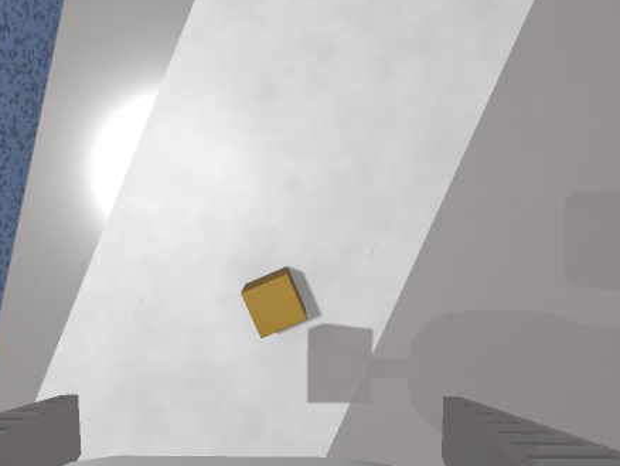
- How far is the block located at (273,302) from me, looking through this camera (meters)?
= 0.351
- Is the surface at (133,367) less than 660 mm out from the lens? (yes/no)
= yes
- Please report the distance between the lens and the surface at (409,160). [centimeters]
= 38.3
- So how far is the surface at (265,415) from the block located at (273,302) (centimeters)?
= 10.7
